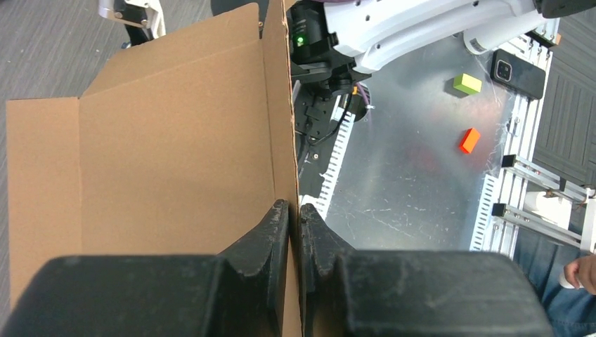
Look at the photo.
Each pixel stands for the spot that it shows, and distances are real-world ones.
As the crow flies, the point at (448,143) to the point at (353,97) is 9.3 inches.
The range from the camera to the point at (448,143) is 25.1 inches.
The distance from the camera to the point at (413,168) comes out to 23.9 inches.
Straight-line distance, the point at (447,134) to the point at (520,245): 12.8 inches.
The distance of the point at (413,168) from the point at (512,128) is about 11.8 inches.
Of the point at (353,97) and the point at (512,128), the one sitting further away is the point at (512,128).
Of the point at (520,245) and the point at (192,173), the one in front from the camera's view is the point at (192,173).
